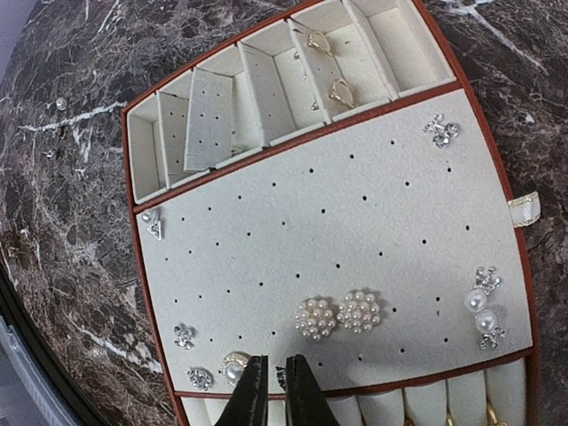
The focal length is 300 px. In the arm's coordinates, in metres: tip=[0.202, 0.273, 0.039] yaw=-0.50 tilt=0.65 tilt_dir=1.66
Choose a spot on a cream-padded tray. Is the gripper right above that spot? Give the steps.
Cream-padded tray: pixel (366, 208)
Where the gripper would land: (285, 359)
Error right in the image: about 0.028 m
Error up in the image: about 0.054 m
Image right, in the arm's axes = (cos(yaw), sin(yaw)) = (cos(-0.50), sin(-0.50)) = (0.878, -0.479)
Image up, in the arm's axes = (-sin(yaw), cos(yaw)) = (0.479, 0.878)
Move = error right * image right + error up * image up = 0.028 * (0.878, -0.479) + 0.054 * (0.479, 0.878) = (0.050, 0.034) m
Target = tip + move = (0.202, 0.273) + (0.050, 0.034) = (0.252, 0.307) m
Distance to move = sqrt(0.050^2 + 0.034^2) = 0.060 m
Lined up (within 0.02 m)? 0.060 >= 0.02, so no
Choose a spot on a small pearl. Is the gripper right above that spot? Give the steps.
Small pearl: pixel (485, 319)
Where the gripper would land: (285, 359)
Error right in the image: about 0.066 m
Error up in the image: about 0.019 m
Image right, in the arm's axes = (cos(yaw), sin(yaw)) = (cos(-0.50), sin(-0.50)) = (0.878, -0.479)
Image up, in the arm's axes = (-sin(yaw), cos(yaw)) = (0.479, 0.878)
Move = error right * image right + error up * image up = 0.066 * (0.878, -0.479) + 0.019 * (0.479, 0.878) = (0.067, -0.015) m
Target = tip + move = (0.202, 0.273) + (0.067, -0.015) = (0.269, 0.258) m
Distance to move = sqrt(0.067^2 + (-0.015)^2) = 0.069 m
Lined up (within 0.02 m)? 0.069 >= 0.02, so no
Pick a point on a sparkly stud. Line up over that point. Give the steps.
Sparkly stud: pixel (446, 132)
Where the gripper would land: (285, 359)
Error right in the image: about 0.055 m
Error up in the image: about 0.076 m
Image right, in the arm's axes = (cos(yaw), sin(yaw)) = (cos(-0.50), sin(-0.50)) = (0.878, -0.479)
Image up, in the arm's axes = (-sin(yaw), cos(yaw)) = (0.479, 0.878)
Move = error right * image right + error up * image up = 0.055 * (0.878, -0.479) + 0.076 * (0.479, 0.878) = (0.085, 0.040) m
Target = tip + move = (0.202, 0.273) + (0.085, 0.040) = (0.287, 0.313) m
Distance to move = sqrt(0.085^2 + 0.040^2) = 0.094 m
Lined up before moving (within 0.02 m)? 0.094 >= 0.02, so no
